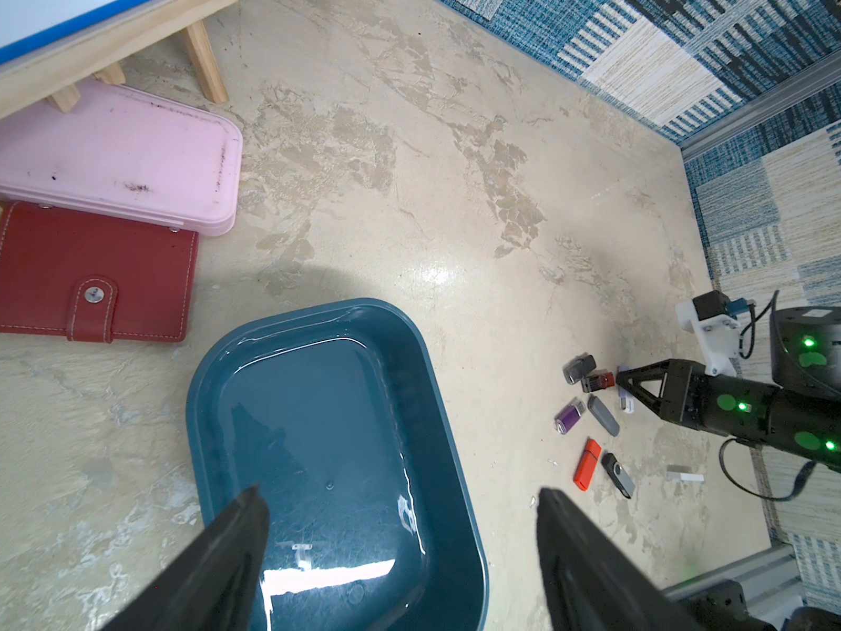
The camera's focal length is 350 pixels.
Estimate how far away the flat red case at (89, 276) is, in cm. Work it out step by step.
True span ≈ 7.9 cm
Edges: (79, 340), (100, 215)
Span in pixels = √((100 - 79)² + (340 - 215)²) = 127 px
Depth = focal length · true span / span in pixels = 350 · 7.9 / 127 = 21.8 cm
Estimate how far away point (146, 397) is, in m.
0.240
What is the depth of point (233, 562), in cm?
7.7
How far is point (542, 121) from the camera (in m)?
0.536
